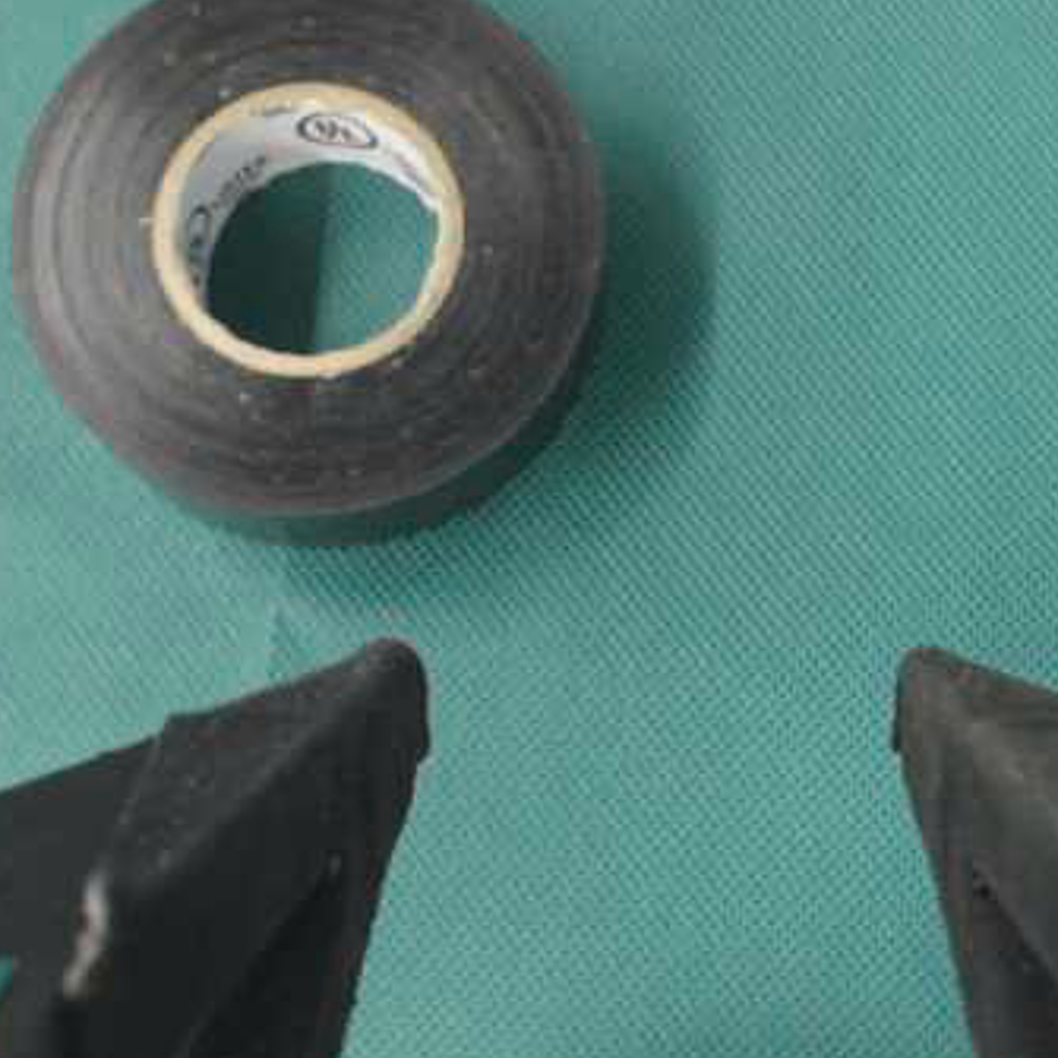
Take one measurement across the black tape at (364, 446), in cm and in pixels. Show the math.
Physical size ≈ 6.9 cm
Edges: (19, 184), (592, 299)
Size in pixels = √((592 - 19)² + (299 - 184)²) = 584 px
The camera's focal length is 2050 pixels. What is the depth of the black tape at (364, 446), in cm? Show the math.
Depth = focal length · physical size / size in pixels = 2050 · 6.9 / 584 = 24.2 cm
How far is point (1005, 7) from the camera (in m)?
0.269
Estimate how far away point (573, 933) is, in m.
0.247
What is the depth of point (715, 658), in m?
0.254
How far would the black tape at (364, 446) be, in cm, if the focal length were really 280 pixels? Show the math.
Depth = focal length · physical size / size in pixels = 280 · 6.9 / 584 = 3.3 cm
